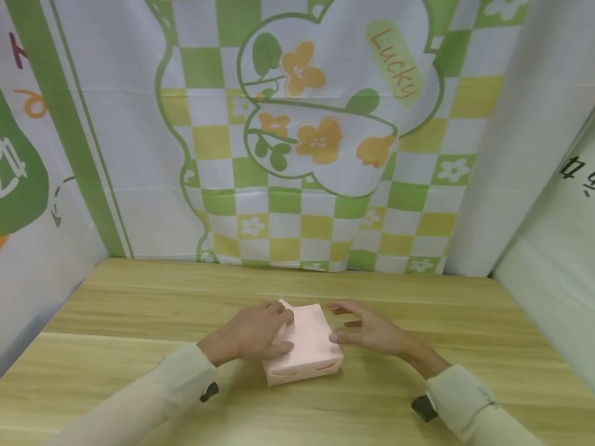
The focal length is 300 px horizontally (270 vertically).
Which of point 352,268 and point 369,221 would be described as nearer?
point 369,221

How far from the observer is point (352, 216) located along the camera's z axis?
2.172ft

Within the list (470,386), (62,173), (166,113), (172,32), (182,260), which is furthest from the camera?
(182,260)

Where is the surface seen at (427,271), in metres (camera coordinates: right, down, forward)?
(0.324, 0.134, 0.780)

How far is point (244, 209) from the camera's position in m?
0.662

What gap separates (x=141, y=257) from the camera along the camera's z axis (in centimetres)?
75.8

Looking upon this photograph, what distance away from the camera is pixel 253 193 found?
647 millimetres

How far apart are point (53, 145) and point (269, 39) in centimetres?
50.5

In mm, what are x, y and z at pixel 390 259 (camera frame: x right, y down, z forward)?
(228, 100, 759)

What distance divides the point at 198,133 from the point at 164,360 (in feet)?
1.402

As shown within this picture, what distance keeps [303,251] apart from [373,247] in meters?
0.174

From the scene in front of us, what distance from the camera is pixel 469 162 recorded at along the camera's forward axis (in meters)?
0.596

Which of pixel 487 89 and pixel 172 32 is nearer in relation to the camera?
pixel 172 32

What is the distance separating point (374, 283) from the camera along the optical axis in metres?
0.727

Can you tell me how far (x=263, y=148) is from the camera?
59.9cm

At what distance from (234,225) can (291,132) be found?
260mm

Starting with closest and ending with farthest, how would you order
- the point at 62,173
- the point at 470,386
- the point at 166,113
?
the point at 470,386 → the point at 166,113 → the point at 62,173

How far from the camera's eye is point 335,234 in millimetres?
690

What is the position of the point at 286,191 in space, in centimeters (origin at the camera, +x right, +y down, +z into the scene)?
(-2.5, -7.5, 64.4)

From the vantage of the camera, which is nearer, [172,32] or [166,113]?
[172,32]

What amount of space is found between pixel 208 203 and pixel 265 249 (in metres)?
0.184

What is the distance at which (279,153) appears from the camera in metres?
0.598

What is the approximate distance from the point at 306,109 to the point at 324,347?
45.7 cm
